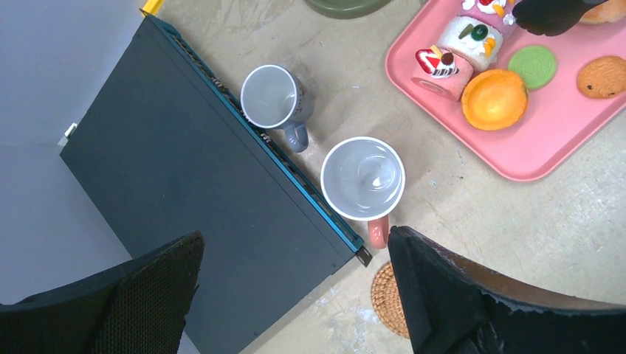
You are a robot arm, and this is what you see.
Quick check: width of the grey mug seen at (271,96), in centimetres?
8.4 centimetres.
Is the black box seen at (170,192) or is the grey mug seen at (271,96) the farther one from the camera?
The black box.
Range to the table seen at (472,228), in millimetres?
367 millimetres.
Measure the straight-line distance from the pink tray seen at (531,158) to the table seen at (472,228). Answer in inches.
3.9 inches.
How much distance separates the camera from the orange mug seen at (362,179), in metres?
0.347 metres.
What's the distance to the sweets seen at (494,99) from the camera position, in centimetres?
31.9 centimetres.
